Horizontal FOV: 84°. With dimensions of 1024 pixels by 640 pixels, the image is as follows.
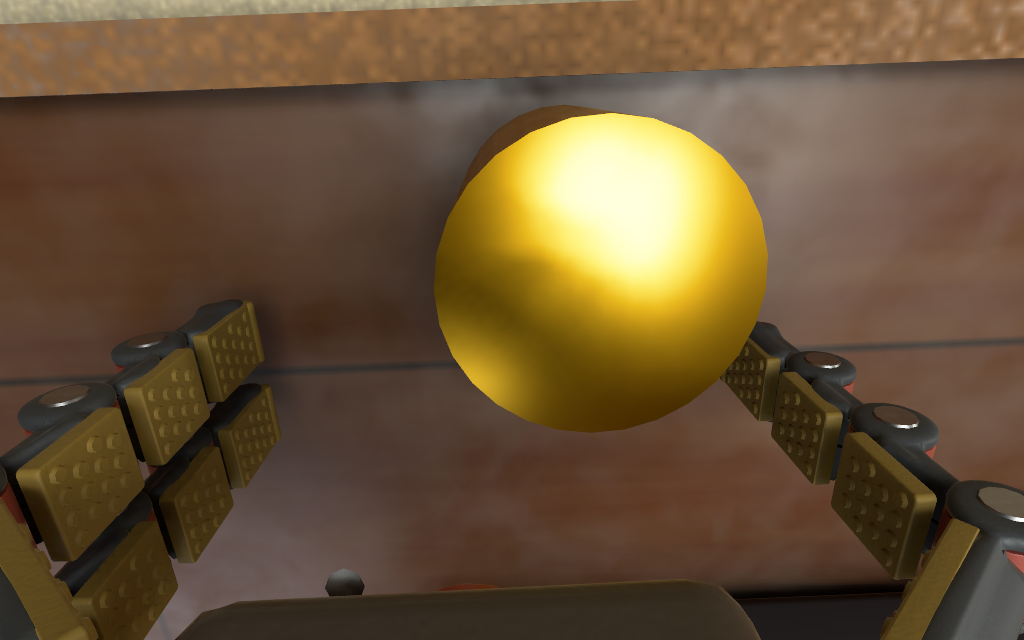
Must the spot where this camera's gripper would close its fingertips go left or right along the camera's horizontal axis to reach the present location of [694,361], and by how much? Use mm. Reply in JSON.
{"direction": "right", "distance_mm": 39}

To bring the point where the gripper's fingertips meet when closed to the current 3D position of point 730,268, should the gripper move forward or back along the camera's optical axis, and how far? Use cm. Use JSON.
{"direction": "back", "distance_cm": 6.8}

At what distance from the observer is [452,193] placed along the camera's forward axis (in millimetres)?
167

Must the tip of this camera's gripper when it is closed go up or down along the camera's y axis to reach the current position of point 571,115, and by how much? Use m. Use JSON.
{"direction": "up", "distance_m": 0.047}

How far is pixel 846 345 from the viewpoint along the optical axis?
18.7cm

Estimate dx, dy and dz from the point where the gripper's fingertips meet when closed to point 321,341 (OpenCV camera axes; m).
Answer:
(-0.056, -0.005, 0.015)

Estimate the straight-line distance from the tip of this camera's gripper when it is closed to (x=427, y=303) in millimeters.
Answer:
29

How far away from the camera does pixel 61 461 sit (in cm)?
9.1

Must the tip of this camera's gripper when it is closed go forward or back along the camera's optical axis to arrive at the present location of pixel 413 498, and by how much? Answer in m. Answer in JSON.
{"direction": "forward", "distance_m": 0.038}

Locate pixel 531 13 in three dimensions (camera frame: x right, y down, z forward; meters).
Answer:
(0.005, -0.074, 0.139)

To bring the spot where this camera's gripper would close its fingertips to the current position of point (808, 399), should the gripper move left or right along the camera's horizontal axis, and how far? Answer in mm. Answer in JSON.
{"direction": "right", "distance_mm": 69}

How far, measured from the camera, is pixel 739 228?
98mm

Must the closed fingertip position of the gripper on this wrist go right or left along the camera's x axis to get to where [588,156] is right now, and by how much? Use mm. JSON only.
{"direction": "right", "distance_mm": 17}

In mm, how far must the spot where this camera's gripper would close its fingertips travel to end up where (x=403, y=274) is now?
39

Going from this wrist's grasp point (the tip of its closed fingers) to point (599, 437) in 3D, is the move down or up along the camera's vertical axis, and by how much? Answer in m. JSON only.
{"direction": "down", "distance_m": 0.029}

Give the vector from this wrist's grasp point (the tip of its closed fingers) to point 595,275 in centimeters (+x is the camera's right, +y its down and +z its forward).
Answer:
(1.9, -1.9, -7.0)

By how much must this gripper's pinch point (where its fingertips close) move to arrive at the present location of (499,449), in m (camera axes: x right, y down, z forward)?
(0.000, 0.034, 0.031)

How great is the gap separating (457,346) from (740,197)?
0.056 meters

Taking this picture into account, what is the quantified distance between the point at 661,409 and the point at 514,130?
0.064 metres

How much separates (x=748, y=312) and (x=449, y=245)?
56mm
